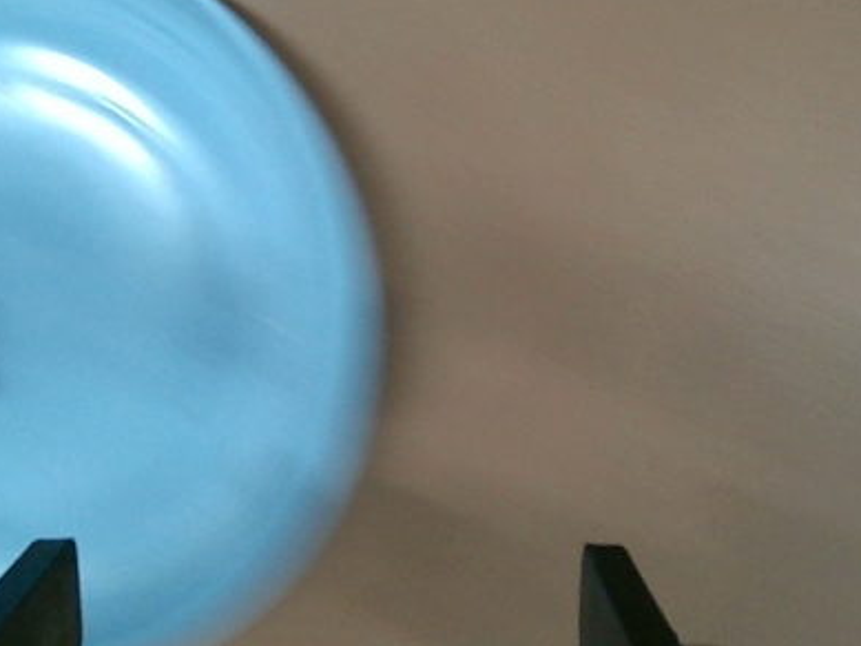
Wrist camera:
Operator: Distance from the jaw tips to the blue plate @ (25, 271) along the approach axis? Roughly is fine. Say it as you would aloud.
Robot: Seven centimetres.
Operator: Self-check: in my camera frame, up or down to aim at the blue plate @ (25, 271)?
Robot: Up.
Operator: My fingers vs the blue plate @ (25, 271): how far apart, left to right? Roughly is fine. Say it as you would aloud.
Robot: Left nine centimetres.
